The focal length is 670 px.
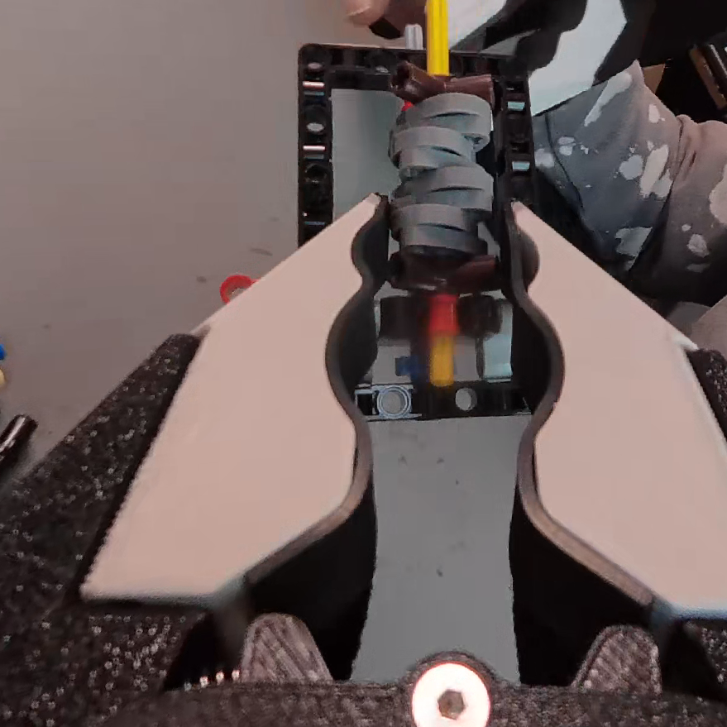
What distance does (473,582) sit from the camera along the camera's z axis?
244mm

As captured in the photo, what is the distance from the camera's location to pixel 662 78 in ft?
6.823

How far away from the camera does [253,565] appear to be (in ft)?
0.232

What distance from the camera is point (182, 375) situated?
0.094 m

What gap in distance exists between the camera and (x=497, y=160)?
15.5cm

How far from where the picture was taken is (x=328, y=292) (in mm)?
105
